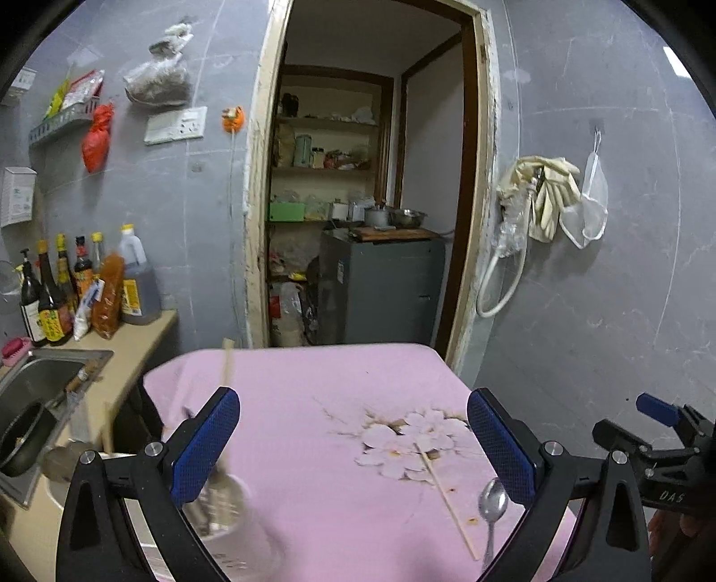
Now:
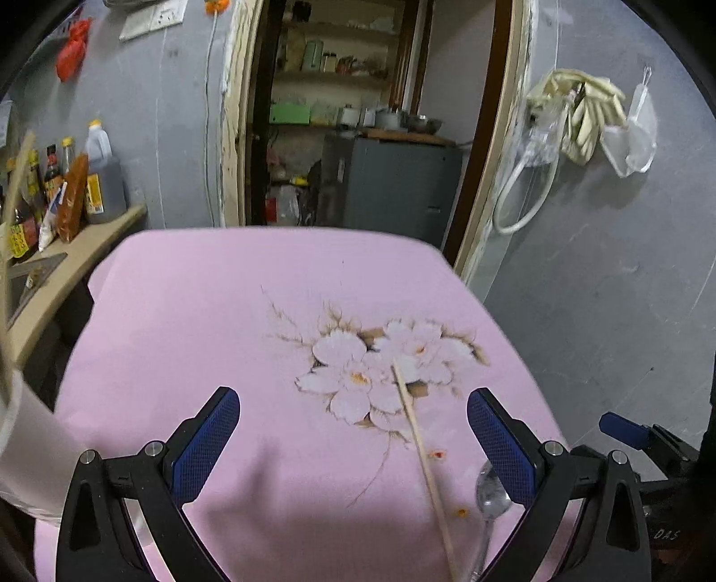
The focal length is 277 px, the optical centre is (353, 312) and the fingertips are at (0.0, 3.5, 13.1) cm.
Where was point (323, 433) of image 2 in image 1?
[380, 487]
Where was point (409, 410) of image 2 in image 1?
[430, 467]
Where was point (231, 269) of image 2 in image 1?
[287, 385]
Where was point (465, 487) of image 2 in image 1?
[472, 505]
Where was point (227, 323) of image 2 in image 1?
[296, 426]
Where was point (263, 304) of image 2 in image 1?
[318, 410]
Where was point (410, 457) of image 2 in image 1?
[435, 493]
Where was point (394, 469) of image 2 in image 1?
[427, 501]
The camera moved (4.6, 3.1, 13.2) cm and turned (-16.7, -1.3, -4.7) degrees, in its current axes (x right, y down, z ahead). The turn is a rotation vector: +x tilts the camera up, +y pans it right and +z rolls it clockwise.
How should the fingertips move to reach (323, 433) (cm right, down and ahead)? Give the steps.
Same point in image 1: (380, 487)
Lens distortion: too large to triangulate
Depth by eye: about 18.5 cm
Right of the camera: about -2.2 cm
Down from the camera: about 8.8 cm
Offset = (right, down, depth) - fingertips = (-2.2, 8.8, 18.5) - (0.0, 3.5, 13.1) = (-2.2, 5.3, 5.4) cm
Between the fingers? no
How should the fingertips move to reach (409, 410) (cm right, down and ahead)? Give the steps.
Same point in image 1: (430, 467)
Lens distortion: too large to triangulate
Depth by eye: about 20.8 cm
Right of the camera: about 4.5 cm
Down from the camera: about 7.9 cm
Offset = (right, down, depth) - fingertips = (4.5, 7.9, 20.8) - (0.0, 3.5, 13.1) = (4.5, 4.4, 7.7) cm
Between the fingers? no
